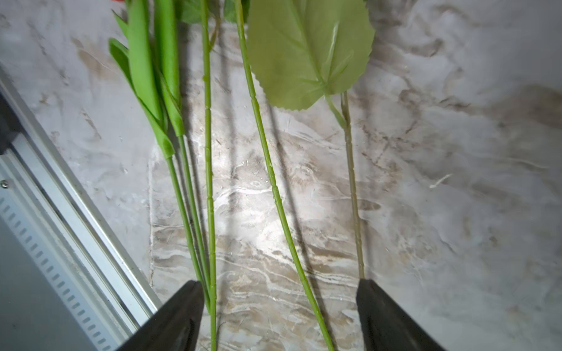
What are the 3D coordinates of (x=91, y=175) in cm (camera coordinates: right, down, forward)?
(-20.8, 0.0, 22.6)

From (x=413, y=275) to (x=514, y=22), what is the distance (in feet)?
0.598

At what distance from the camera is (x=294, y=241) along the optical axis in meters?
0.195

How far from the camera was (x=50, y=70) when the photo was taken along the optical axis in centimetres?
21.0

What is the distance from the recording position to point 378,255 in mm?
181

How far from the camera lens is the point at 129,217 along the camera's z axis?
0.228 m

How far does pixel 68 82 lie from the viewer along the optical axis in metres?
0.208

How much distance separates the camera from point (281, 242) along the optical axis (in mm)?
197

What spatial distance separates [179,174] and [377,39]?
0.202 meters

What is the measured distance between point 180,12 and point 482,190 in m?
0.269

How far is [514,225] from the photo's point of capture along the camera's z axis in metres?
0.156

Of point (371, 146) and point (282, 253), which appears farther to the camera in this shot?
point (282, 253)

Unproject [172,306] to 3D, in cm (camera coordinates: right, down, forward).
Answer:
(-4.0, 4.5, 7.6)

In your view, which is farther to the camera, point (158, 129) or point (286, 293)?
point (286, 293)

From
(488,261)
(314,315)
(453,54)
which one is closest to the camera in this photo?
(453,54)

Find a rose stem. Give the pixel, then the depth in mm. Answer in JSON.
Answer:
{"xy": [270, 168], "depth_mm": 170}

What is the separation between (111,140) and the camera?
213 mm
